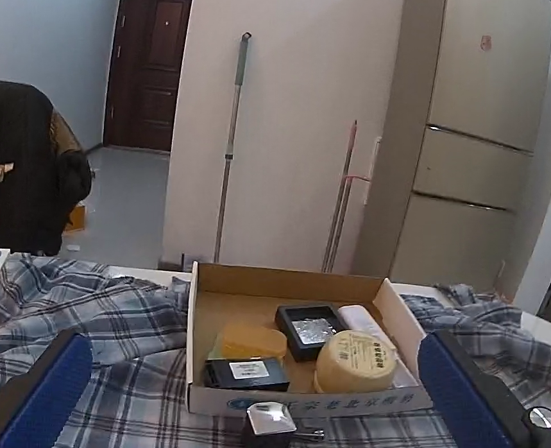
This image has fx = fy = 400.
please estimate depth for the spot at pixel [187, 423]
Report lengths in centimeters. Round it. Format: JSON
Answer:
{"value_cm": 28}
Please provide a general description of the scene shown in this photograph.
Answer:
An open, shallow box holding several small items rests on a surface covered with a plaid cloth in an indoor room. Behind it are a pale wall with long poles leaning against it, a tall multi-door cabinet or refrigerator, and a dark door in the background. Dark blue gripper fingers are visible at the lower left and right edges.
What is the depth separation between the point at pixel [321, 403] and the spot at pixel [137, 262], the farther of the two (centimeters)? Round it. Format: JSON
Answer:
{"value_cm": 163}
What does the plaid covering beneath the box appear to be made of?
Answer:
It appears to be made of woven fabric.
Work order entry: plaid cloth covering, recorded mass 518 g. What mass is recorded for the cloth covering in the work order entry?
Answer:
The recorded mass of the cloth covering is 518 g.
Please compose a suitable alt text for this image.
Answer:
An open box of assorted small items sits on a plaid cloth in a room, viewed between two dark blue gripper fingers.
